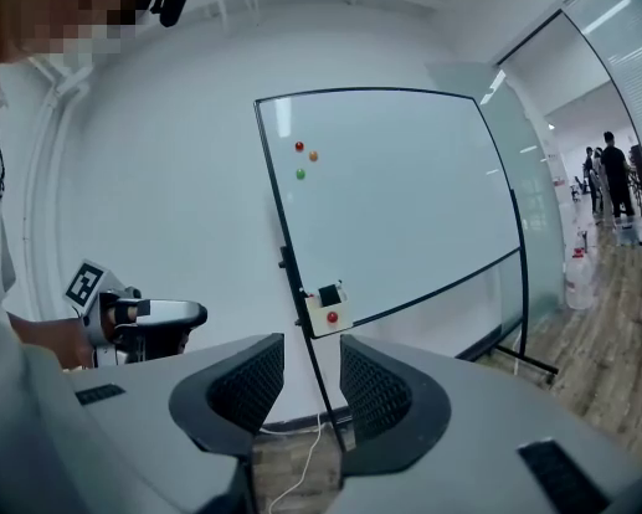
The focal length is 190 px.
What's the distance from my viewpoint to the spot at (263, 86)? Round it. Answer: 0.91 m
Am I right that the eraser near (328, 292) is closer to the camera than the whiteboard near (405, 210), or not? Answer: yes
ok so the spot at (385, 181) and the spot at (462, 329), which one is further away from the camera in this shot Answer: the spot at (462, 329)
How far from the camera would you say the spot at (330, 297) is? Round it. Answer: 0.53 m
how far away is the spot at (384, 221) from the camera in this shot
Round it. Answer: 0.64 m
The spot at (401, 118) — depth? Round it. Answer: 0.63 m
